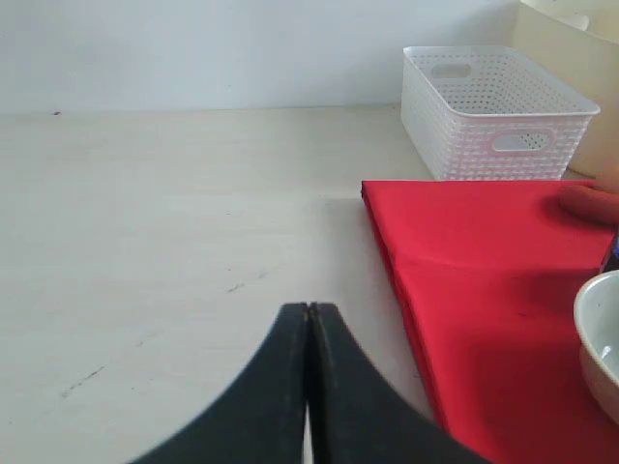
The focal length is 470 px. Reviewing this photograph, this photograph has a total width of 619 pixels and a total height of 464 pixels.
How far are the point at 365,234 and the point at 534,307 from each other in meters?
0.152

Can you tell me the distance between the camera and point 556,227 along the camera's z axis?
42.7 centimetres

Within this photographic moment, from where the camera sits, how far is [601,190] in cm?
47.1

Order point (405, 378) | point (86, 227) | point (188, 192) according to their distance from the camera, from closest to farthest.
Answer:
1. point (405, 378)
2. point (86, 227)
3. point (188, 192)

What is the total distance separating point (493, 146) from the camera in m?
0.468

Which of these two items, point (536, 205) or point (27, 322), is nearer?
point (27, 322)

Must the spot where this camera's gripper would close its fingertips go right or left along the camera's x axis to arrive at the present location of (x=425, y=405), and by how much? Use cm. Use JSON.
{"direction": "right", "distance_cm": 7.1}

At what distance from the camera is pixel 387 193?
18.09 inches

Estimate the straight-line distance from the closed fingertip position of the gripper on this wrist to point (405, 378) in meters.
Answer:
0.218

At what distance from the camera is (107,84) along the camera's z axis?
636mm

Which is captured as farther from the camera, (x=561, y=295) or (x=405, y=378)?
(x=561, y=295)

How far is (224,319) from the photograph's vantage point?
1.156ft

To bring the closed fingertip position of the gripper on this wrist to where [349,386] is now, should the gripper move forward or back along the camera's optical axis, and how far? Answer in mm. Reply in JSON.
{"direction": "back", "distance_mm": 41}

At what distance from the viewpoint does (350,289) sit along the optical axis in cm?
38.1

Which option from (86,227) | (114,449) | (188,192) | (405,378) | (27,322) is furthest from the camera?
(188,192)

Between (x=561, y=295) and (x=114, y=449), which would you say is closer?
(x=114, y=449)

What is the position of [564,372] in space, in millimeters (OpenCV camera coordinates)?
(163, 103, 305)

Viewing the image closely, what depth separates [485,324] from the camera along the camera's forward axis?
33.6cm

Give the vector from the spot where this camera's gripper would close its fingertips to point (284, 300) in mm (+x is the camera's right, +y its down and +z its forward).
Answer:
(-19, 38, 250)

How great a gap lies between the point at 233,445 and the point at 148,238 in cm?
39.3

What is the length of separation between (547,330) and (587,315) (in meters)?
0.041

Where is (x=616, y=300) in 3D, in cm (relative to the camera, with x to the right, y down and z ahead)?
(19.9, 5.8, 31.0)

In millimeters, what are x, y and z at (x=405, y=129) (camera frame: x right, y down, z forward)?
(128, -106, 621)

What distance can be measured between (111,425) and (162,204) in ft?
0.769

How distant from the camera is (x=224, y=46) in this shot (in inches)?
24.56

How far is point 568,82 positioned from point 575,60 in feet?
0.084

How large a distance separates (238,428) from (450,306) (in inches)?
12.01
